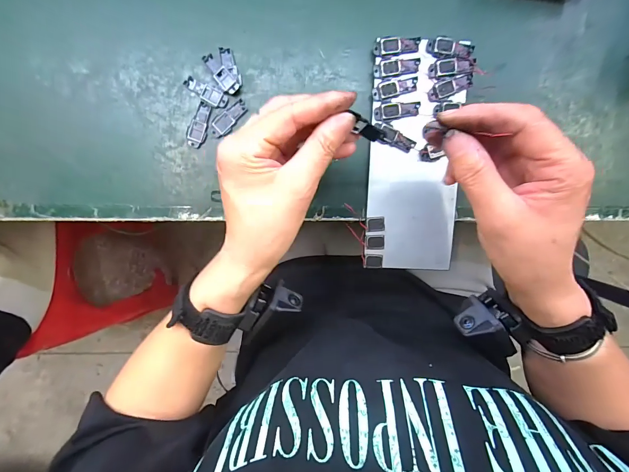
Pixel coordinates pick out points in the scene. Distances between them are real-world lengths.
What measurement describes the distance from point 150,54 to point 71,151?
0.112m

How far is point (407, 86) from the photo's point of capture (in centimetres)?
28.1

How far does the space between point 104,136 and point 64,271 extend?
0.497 m

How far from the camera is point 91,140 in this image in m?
0.292

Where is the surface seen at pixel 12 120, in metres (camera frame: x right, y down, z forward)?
(-0.268, -0.103, 0.287)

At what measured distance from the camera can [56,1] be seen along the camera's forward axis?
0.916 ft

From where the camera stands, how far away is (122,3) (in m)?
0.279

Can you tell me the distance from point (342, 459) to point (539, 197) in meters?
0.194

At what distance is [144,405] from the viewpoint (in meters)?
0.271

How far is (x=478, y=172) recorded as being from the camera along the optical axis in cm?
19.2

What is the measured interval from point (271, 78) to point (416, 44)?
0.420 feet

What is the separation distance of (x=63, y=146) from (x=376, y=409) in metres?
0.343

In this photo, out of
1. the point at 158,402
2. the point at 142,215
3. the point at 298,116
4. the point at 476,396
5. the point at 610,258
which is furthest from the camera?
the point at 610,258

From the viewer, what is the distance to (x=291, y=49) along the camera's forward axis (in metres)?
0.286

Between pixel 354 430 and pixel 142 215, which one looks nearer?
pixel 354 430

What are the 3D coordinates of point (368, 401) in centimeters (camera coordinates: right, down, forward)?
(3.9, 11.8, 22.9)

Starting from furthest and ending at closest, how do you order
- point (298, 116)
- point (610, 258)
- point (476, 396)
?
point (610, 258) > point (476, 396) > point (298, 116)

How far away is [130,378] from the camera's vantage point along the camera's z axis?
0.279 meters

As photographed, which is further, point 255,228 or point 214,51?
point 214,51

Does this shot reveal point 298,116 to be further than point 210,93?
No

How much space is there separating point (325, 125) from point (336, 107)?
0.51 inches

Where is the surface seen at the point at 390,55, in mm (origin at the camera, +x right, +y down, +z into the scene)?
(65, -155, 277)

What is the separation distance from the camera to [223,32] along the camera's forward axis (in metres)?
0.283
